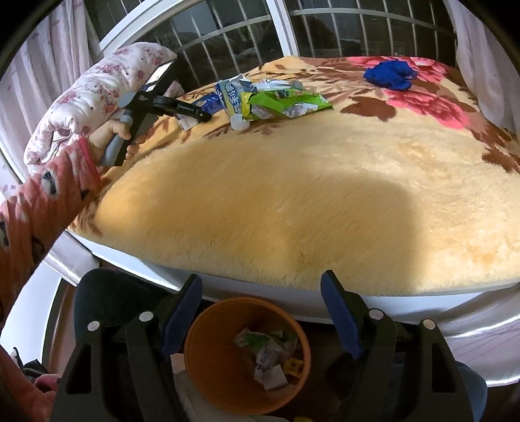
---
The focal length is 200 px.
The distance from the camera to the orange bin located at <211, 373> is 335 millimeters.
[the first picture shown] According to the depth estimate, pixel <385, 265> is 110 millimeters from the camera.
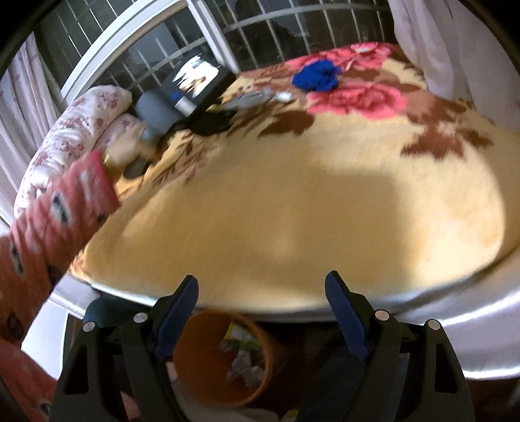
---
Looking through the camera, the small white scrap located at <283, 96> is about 372 millimeters away.
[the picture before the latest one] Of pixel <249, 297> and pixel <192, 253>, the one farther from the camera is pixel <249, 297>.
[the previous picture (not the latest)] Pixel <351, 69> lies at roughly 385 millimeters from the camera.
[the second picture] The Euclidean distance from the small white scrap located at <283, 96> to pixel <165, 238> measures 375 millimeters.
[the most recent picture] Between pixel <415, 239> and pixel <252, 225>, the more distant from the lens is pixel <252, 225>.
